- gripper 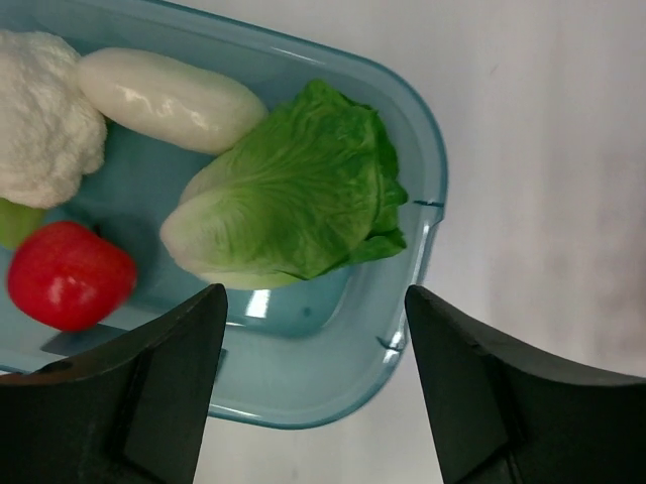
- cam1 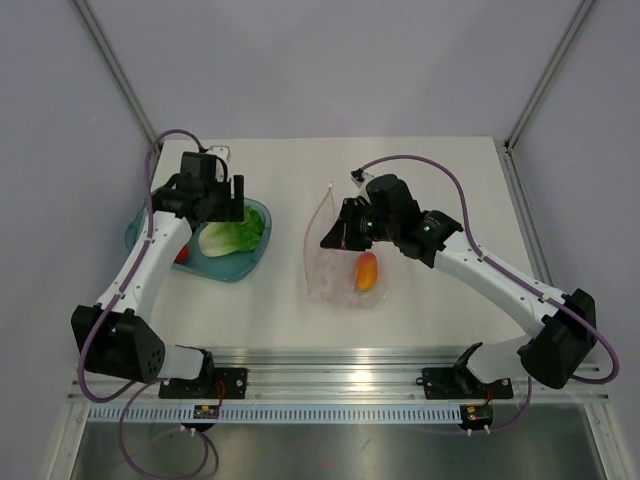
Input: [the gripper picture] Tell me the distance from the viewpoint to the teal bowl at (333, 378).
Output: about 11 in
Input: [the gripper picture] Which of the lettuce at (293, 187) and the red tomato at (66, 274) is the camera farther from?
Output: the red tomato
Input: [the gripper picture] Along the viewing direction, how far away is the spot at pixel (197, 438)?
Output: about 5 in
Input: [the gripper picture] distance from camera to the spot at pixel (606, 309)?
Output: about 14 in
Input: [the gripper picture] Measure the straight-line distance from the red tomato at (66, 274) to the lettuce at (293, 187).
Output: about 7 in
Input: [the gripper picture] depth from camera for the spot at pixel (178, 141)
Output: about 11 in
